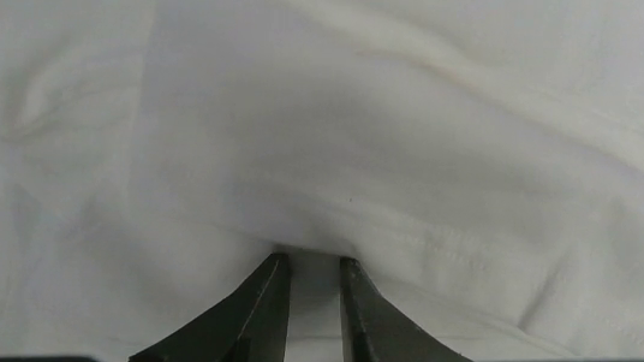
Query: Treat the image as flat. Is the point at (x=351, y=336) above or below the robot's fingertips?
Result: below
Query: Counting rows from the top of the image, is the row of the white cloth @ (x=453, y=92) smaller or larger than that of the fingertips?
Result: smaller
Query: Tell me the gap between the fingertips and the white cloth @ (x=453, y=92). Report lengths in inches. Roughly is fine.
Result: 3
